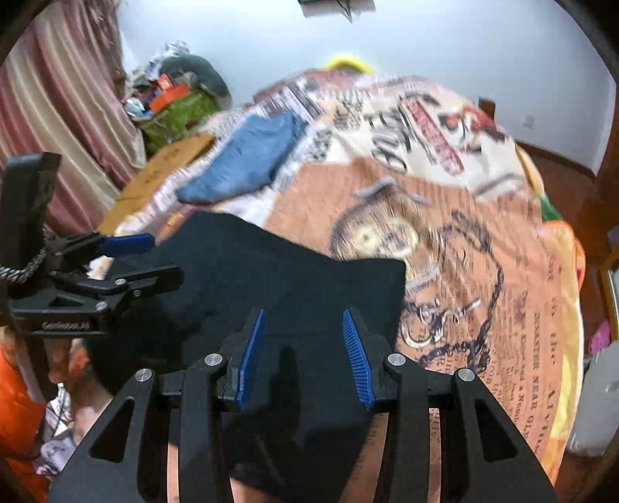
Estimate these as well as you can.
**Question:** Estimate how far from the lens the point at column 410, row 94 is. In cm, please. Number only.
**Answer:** 43.3

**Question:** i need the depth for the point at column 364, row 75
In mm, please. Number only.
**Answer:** 562

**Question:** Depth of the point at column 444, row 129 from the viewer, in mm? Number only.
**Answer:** 353

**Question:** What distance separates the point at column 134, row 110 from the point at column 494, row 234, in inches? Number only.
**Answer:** 82.1

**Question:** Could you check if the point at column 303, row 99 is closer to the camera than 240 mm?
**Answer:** nope

